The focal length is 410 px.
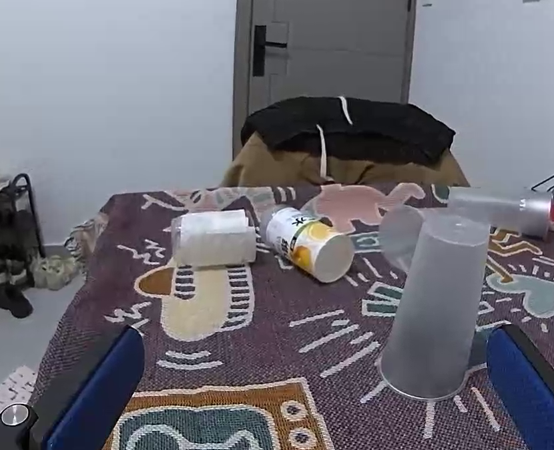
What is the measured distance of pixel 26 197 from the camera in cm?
174.4

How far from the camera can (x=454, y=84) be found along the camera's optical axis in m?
1.574

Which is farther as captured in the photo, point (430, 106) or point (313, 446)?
point (430, 106)

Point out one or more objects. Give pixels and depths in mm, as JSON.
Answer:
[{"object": "frosted translucent cup", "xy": [433, 310], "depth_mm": 293}, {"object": "white roll", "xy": [216, 238], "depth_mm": 500}, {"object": "yellow-and-white can", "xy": [310, 244], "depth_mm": 482}]

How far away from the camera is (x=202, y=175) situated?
195.3 cm

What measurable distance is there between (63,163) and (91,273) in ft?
5.290

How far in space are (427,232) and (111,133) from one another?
1.781 meters

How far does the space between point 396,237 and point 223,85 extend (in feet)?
4.880

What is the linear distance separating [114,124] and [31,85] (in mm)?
470

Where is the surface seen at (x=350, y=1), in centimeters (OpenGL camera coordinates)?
(33.7, 106.6, -173.5)

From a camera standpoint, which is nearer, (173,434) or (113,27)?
(173,434)

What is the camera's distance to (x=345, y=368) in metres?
0.356

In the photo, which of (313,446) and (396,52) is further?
(396,52)

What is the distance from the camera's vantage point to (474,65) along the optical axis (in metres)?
1.418

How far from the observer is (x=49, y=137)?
1.707 meters

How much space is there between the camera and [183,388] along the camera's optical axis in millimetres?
327

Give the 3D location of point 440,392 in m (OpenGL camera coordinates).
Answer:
(0.137, -0.145, -0.312)

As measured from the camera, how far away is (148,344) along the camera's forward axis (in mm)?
378
